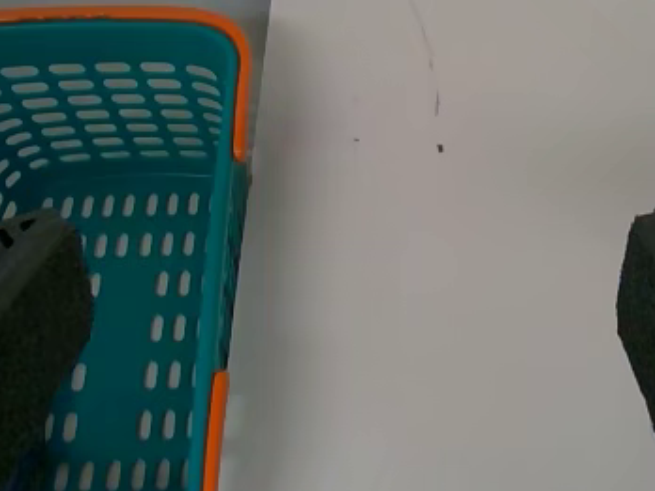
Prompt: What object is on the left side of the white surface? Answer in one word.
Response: Basket

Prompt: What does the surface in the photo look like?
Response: It is a plain, pale surface with a few small dark marks on it.

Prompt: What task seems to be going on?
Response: The gripper may be putting something into or taking something out of a container, but no item is clearly being held.

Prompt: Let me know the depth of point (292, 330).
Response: 18.0 in

